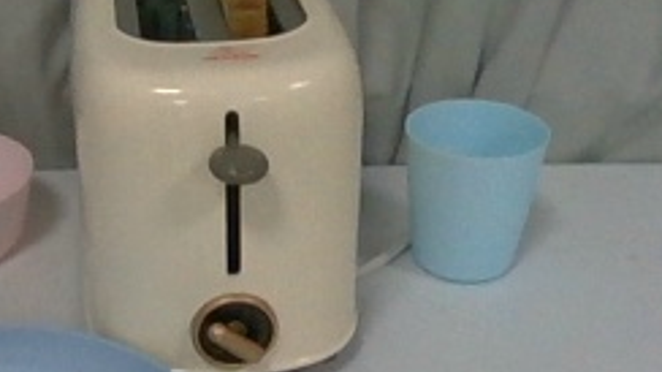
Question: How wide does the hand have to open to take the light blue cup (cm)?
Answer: 6.8

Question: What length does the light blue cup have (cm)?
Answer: 10.4

